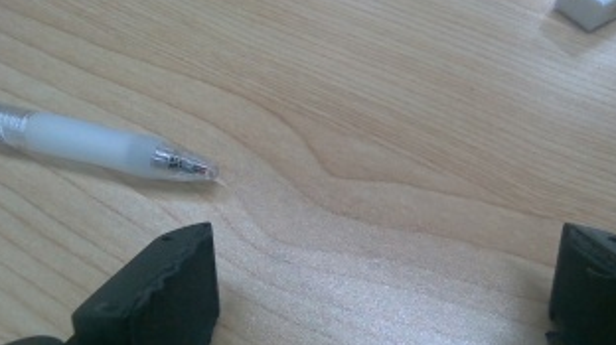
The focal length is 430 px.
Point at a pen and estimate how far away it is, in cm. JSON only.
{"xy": [44, 133], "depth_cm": 11.7}
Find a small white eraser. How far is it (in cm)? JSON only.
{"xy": [599, 10], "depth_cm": 14.3}
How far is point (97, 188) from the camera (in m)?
0.119
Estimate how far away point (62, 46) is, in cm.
14.7
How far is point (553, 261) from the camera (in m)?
0.109
